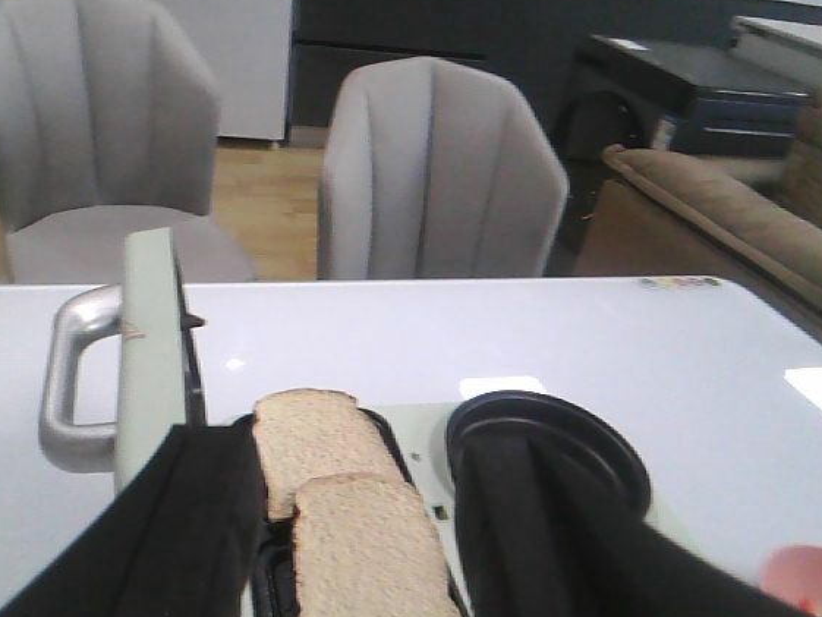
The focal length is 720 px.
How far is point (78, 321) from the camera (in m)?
0.40
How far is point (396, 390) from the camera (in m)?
0.75
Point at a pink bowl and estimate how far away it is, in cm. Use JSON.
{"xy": [794, 575], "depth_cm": 56.1}
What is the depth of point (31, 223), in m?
1.54
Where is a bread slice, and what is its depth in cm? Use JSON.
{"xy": [371, 572], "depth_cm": 46.1}
